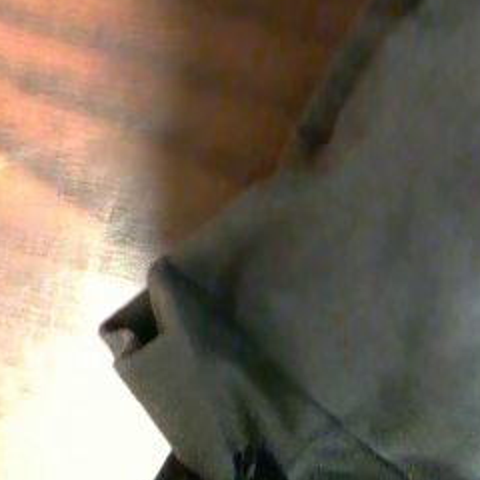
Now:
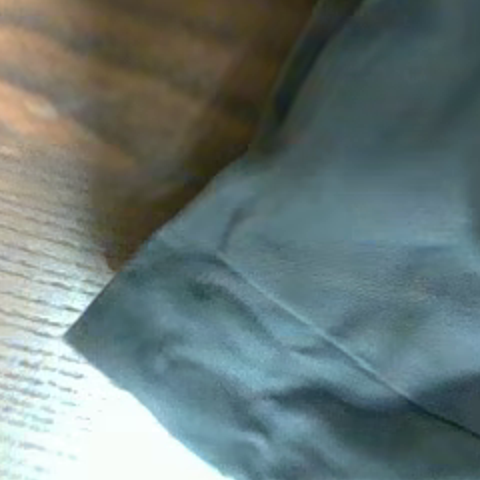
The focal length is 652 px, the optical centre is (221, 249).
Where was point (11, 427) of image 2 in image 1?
out of view
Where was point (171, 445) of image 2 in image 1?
out of view
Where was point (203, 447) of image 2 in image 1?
out of view
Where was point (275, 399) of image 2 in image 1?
out of view
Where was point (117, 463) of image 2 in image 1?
out of view
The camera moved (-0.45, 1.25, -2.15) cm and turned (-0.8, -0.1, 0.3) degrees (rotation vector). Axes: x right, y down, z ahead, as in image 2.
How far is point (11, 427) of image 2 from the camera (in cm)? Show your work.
Same point in image 1: out of view, so can't triangulate
Estimated depth ~ 16.3 cm
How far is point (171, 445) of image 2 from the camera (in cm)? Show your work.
Same point in image 1: out of view, so can't triangulate
Estimated depth ~ 16.0 cm
